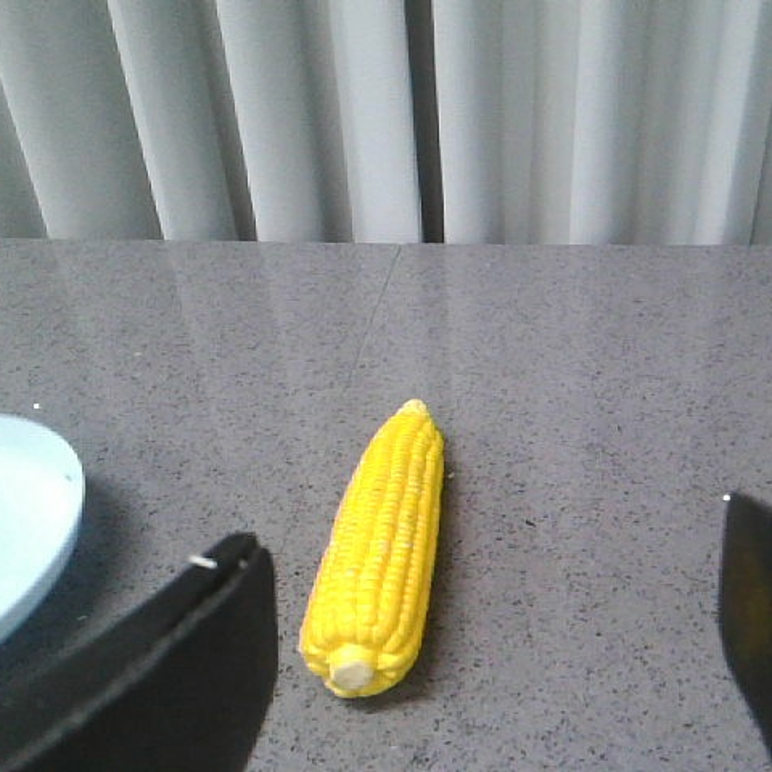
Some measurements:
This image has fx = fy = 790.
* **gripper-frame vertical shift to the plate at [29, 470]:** down: 13.1 centimetres
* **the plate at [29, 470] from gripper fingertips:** 40.0 centimetres
